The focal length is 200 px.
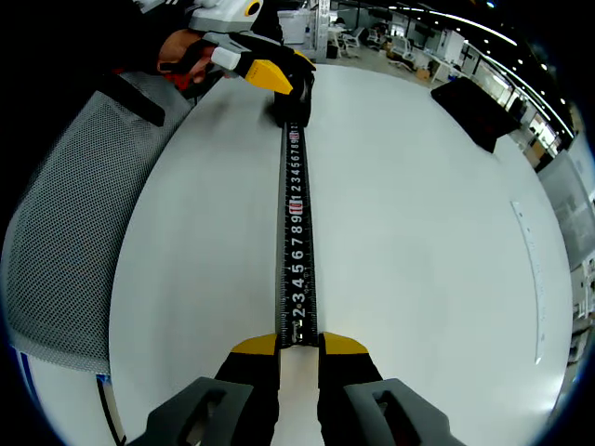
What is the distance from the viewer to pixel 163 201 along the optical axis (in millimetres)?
176

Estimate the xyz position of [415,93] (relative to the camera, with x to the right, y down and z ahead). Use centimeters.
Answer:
(26.7, -33.0, 30.4)

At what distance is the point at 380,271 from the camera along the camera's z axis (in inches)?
5.81

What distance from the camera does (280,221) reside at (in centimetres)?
15.7

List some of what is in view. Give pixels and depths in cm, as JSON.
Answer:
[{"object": "case", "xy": [290, 103], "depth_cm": 19.8}, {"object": "blade", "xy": [296, 232], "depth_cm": 14.2}]

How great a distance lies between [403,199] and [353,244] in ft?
0.258

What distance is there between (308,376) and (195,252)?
5.26 inches

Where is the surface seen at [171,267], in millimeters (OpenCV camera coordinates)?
(-112, 27, 146)

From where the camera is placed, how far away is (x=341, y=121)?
23.0 cm

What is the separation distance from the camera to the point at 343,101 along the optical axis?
0.255 m

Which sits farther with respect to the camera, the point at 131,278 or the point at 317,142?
the point at 317,142

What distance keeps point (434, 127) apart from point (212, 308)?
0.404 metres

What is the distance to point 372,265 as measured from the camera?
5.90 inches

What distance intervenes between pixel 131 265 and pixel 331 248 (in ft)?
0.638

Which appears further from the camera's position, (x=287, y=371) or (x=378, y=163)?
(x=378, y=163)

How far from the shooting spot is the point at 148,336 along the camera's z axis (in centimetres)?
11.7

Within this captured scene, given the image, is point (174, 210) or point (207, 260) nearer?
point (207, 260)

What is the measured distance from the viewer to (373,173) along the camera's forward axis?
0.190 m
